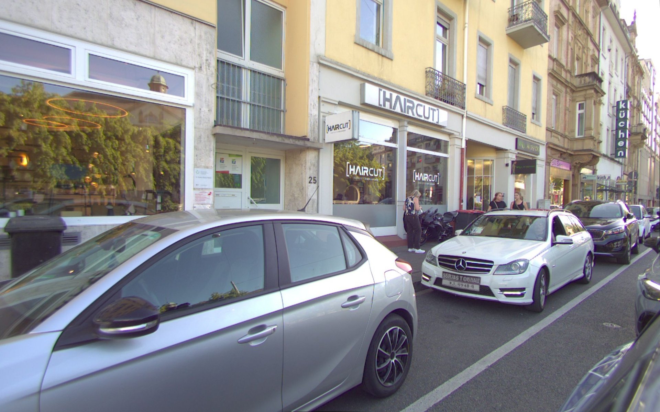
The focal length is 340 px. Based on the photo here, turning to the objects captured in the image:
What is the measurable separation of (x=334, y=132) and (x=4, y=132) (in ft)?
43.5

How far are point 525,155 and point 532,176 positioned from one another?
5.10 feet

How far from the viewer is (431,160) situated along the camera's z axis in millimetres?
14594

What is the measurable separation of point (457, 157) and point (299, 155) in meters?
6.72

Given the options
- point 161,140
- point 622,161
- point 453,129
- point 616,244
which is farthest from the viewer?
point 622,161

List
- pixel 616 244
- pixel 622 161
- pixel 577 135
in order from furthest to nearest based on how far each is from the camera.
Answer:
pixel 622 161 > pixel 577 135 > pixel 616 244

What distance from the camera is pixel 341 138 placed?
7.57 meters

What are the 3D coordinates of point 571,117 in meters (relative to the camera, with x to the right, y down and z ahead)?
(14.94, -4.96, 20.74)

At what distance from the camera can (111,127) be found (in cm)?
1169

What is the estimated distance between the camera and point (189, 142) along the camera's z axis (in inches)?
237

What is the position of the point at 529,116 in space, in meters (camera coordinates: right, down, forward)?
(9.74, -3.96, 16.32)

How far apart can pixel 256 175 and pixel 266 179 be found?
58 cm

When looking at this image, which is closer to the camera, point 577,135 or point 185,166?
point 185,166

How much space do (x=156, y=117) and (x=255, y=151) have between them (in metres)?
2.54

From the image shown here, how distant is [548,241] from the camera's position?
17.3 ft

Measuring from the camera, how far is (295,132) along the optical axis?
796 centimetres

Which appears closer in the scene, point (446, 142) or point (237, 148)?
point (237, 148)

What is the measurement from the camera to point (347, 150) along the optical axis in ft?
51.6

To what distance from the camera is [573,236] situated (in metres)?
6.02

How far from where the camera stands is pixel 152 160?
8.35 meters

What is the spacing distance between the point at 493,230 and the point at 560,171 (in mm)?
16019

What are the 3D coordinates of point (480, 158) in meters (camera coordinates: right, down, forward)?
(7.65, -2.08, 16.87)

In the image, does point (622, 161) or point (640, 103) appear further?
point (640, 103)
